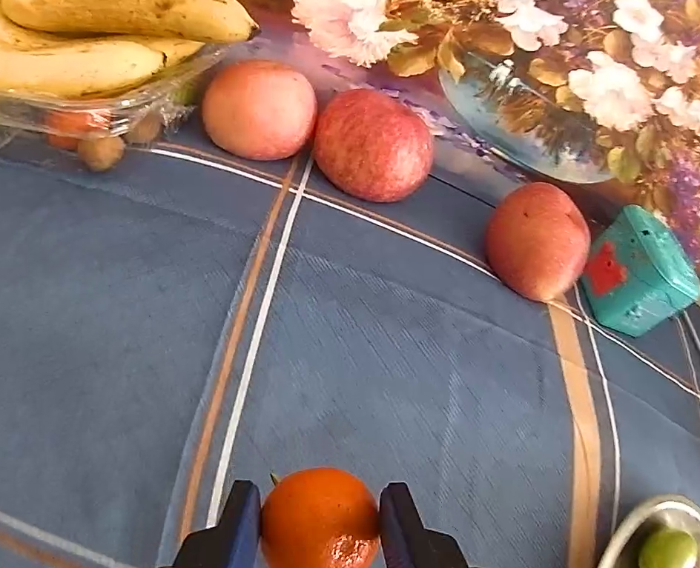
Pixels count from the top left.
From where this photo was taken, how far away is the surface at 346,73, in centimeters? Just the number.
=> 30.0
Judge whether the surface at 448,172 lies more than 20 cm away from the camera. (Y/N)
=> Y.
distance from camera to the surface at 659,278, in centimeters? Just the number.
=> 27.9
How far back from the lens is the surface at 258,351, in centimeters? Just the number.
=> 19.5
